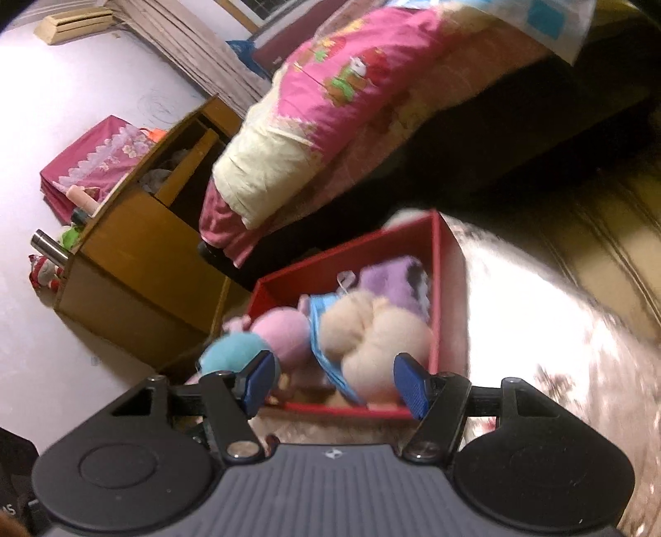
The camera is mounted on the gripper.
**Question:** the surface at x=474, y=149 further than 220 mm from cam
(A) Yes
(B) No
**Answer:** (A) Yes

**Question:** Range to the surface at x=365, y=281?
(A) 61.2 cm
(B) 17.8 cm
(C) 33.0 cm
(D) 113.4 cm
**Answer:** (C) 33.0 cm

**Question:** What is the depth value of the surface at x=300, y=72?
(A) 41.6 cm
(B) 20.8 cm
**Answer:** (A) 41.6 cm

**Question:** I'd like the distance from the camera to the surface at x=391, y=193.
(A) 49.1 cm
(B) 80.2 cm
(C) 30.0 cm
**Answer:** (A) 49.1 cm

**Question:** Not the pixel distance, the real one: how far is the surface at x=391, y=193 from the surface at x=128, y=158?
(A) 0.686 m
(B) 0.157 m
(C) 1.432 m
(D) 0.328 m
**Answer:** (C) 1.432 m

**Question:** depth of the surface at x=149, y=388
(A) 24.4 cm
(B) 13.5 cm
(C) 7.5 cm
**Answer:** (C) 7.5 cm

